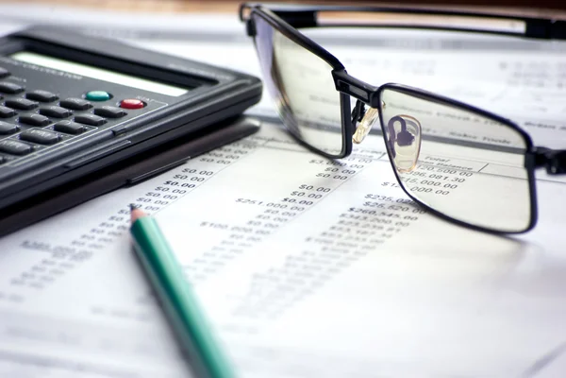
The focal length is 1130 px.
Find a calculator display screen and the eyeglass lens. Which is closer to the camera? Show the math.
Calculator display screen: pixel (97, 74), depth: about 36.1 cm
Eyeglass lens: pixel (457, 161), depth: about 32.7 cm
Comparison: 32.7 < 36.1
Closer to the camera: eyeglass lens
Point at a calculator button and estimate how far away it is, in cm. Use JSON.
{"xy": [40, 136], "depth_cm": 30.4}
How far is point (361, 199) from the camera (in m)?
0.314
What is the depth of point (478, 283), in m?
0.274
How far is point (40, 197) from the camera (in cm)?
30.2
